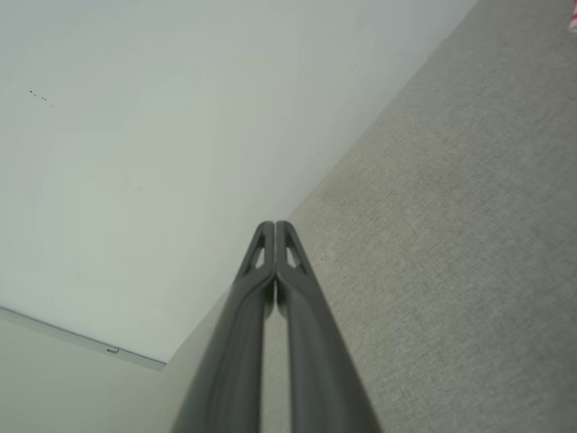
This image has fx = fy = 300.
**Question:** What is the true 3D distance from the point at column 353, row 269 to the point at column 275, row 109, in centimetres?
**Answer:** They're about 41.8 centimetres apart.

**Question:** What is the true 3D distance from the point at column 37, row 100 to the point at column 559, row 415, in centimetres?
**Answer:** They're about 79.8 centimetres apart.

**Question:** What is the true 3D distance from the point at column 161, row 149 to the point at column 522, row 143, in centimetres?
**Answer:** They're about 59.8 centimetres apart.

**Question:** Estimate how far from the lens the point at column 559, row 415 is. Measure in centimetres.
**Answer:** Close to 12.3 centimetres.

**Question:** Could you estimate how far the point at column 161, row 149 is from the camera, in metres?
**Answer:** Roughly 0.609 metres from the viewpoint.

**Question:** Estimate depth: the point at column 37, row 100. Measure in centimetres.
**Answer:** The point at column 37, row 100 sits about 53.6 centimetres away.

